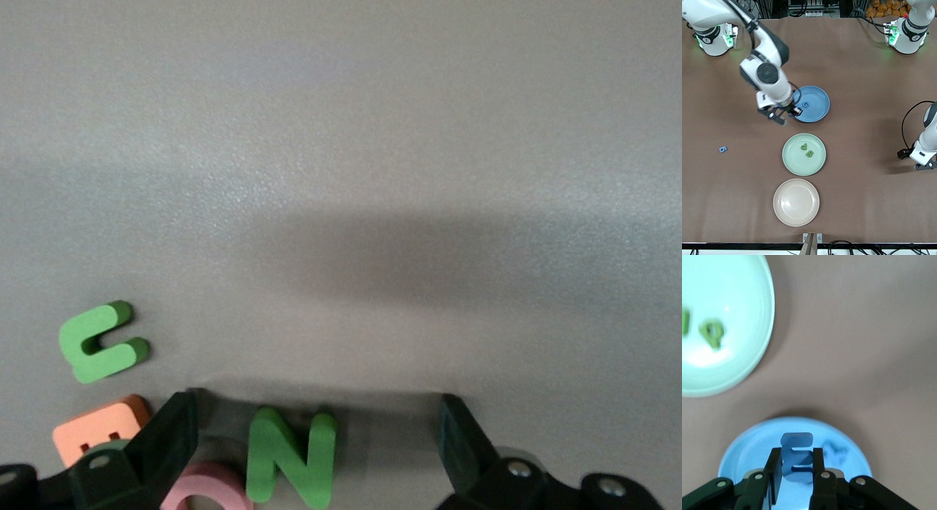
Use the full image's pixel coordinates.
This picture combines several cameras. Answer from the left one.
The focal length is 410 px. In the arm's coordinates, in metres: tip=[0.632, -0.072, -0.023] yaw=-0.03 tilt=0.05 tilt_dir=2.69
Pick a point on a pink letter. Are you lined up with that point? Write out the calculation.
Pink letter: pixel (208, 490)
Going straight down, the gripper lands at: (318, 415)
Gap right in the picture ~ -0.037 m
Gap up in the picture ~ -0.017 m
Picture right, in the arm's axes = (cos(yaw), sin(yaw)) = (cos(-0.03), sin(-0.03)) = (1.000, -0.030)
Picture up, in the arm's axes = (-sin(yaw), cos(yaw)) = (0.030, 1.000)
Move = gap right * picture right + gap up * picture up = -0.037 * (1.000, -0.030) + (-0.017) * (0.030, 1.000) = (-0.038, -0.016) m
Target = tip + move = (0.632, -0.072) + (-0.038, -0.016) = (0.594, -0.088) m
Length of the move = sqrt((-0.038)**2 + (-0.016)**2) = 0.041 m
Lined up (within 0.02 m)? 0.041 >= 0.02, so no
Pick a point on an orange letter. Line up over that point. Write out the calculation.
Orange letter: pixel (99, 429)
Going straight down, the gripper lands at: (318, 415)
Gap right in the picture ~ -0.075 m
Gap up in the picture ~ 0.005 m (measured parallel to the ground, though from here the point appears below the landing spot)
Picture right, in the arm's axes = (cos(yaw), sin(yaw)) = (cos(-0.03), sin(-0.03)) = (1.000, -0.030)
Picture up, in the arm's axes = (-sin(yaw), cos(yaw)) = (0.030, 1.000)
Move = gap right * picture right + gap up * picture up = -0.075 * (1.000, -0.030) + 0.005 * (0.030, 1.000) = (-0.075, 0.007) m
Target = tip + move = (0.632, -0.072) + (-0.075, 0.007) = (0.557, -0.065) m
Length of the move = sqrt((-0.075)**2 + 0.007**2) = 0.075 m
Lined up before moving (within 0.02 m)? 0.075 >= 0.02, so no
